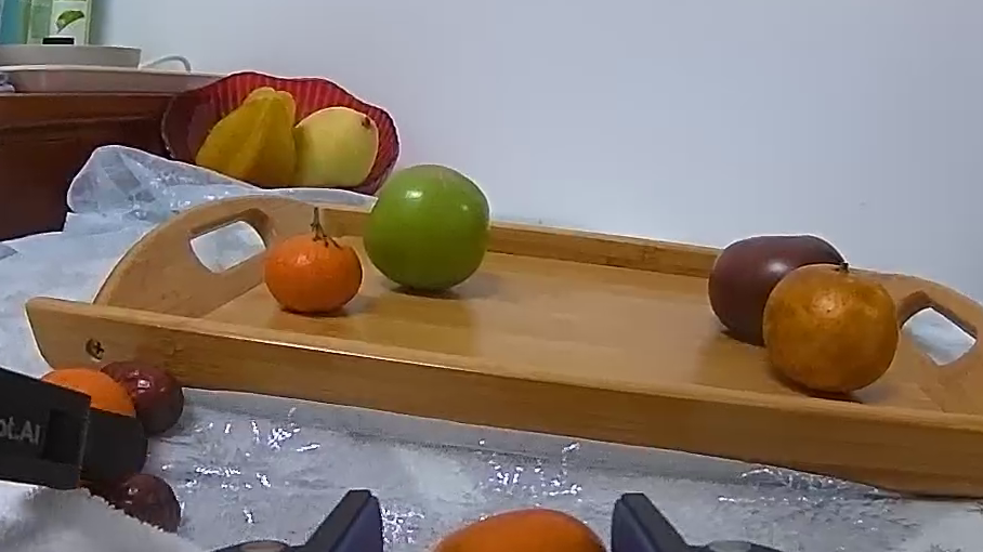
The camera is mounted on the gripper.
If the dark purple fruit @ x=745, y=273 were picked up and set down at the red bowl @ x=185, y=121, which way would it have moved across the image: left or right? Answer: Left.
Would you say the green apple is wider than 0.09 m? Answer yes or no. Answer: No.
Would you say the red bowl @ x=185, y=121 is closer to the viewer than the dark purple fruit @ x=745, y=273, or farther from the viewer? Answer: Farther.
